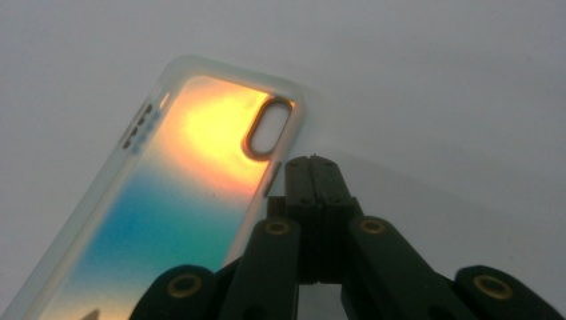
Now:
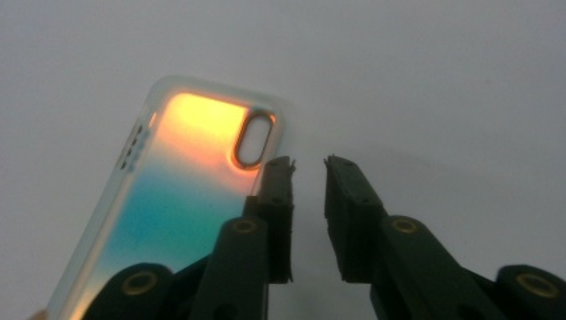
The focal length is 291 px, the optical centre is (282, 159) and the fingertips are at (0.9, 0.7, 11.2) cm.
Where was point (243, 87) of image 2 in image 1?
[261, 71]
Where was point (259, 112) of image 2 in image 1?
[278, 99]
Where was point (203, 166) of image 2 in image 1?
[211, 153]
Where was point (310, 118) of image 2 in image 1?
[332, 105]
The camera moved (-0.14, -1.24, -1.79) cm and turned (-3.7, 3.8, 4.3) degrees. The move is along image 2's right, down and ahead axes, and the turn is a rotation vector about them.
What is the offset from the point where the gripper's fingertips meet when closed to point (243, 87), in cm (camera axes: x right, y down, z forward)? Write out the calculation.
Same point in image 1: (261, 71)
Lens distortion: small
Corrected for the turn = (261, 71) rotated by (3.7, -3.8, -4.3) degrees = (233, 52)
Parallax in y = 52 − 87 = -35 px
Pixels from centre = 52 − 159 = -107 px
Depth = (focal length × move down − pixels from centre × move ahead) / parallax = (291 × (-1.24) − (-107) × (-1.79)) / (-35) = (-360.84 − 191.53) / (-35) = -552.37 / (-35) = 15.8 cm
Right of the camera = (x − centre x) × depth / focal length = (243 − 282) × 15.8 / 291 = -2.1 cm
Down from the camera = (y − centre y) × depth / focal length = (87 − 159) × 15.8 / 291 = -3.9 cm
From the fingertips = (right, down, depth) − fingertips = (-2.1, -3.9, 15.8) − (0.9, 0.7, 11.2) = (-3.0, -4.6, 4.6) cm
Between the fingers? no
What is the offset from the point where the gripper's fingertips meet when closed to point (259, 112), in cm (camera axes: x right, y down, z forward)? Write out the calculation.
Same point in image 1: (278, 99)
Lens distortion: small
Corrected for the turn = (278, 99) rotated by (3.7, -3.8, -4.3) degrees = (253, 80)
Parallax in y = 80 − 112 = -32 px
Pixels from centre = 80 − 159 = -79 px
Depth = (focal length × move down − pixels from centre × move ahead) / parallax = (291 × (-1.24) − (-79) × (-1.79)) / (-32) = (-360.84 − 141.41) / (-32) = -502.25 / (-32) = 15.7 cm
Right of the camera = (x − centre x) × depth / focal length = (259 − 282) × 15.7 / 291 = -1.2 cm
Down from the camera = (y − centre y) × depth / focal length = (112 − 159) × 15.7 / 291 = -2.5 cm
From the fingertips = (right, down, depth) − fingertips = (-1.2, -2.5, 15.7) − (0.9, 0.7, 11.2) = (-2.1, -3.2, 4.5) cm
Between the fingers? no
